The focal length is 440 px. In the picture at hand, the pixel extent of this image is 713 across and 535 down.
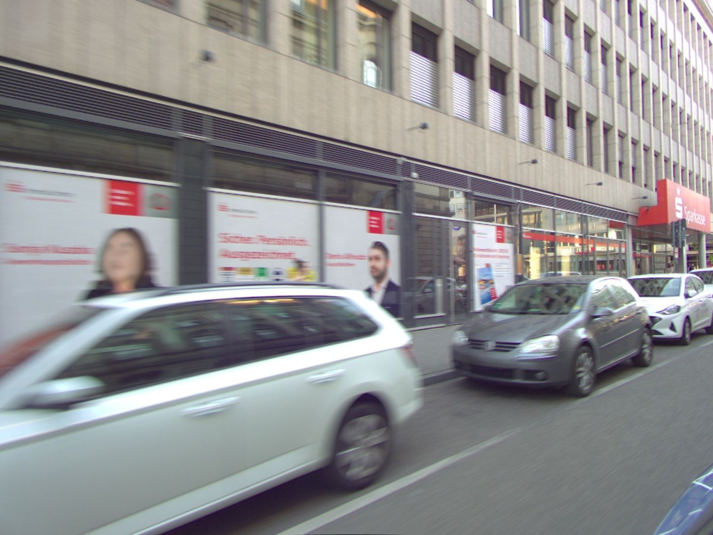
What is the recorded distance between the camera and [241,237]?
7728 mm

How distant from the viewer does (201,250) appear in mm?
7200

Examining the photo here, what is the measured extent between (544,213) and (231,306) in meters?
15.6

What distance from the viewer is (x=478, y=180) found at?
12504mm

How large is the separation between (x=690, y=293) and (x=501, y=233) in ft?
15.7

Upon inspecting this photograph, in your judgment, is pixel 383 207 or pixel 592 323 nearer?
pixel 592 323

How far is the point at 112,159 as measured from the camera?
27.8ft

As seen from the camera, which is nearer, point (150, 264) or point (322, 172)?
point (150, 264)

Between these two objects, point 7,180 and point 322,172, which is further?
point 322,172

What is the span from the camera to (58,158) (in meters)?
8.29

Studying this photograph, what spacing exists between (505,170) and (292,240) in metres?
7.84

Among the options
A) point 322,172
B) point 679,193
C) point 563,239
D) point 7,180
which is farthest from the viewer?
point 679,193

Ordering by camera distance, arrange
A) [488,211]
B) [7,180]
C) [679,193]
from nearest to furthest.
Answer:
1. [7,180]
2. [488,211]
3. [679,193]

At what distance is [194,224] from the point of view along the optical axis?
23.6 feet

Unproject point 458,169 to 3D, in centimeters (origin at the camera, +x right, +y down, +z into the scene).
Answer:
(272, -252, 1185)

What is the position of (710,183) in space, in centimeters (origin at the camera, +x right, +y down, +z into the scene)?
(2426, -555, 3057)

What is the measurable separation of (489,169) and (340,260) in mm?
6023

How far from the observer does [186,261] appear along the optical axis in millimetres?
7037

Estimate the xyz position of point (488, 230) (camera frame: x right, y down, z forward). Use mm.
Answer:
(3782, -1027, 12729)

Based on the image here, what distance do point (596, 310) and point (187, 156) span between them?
255 inches

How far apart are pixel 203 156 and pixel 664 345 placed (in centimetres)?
961

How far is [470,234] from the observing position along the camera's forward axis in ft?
39.8

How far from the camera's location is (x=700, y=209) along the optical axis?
2350 centimetres
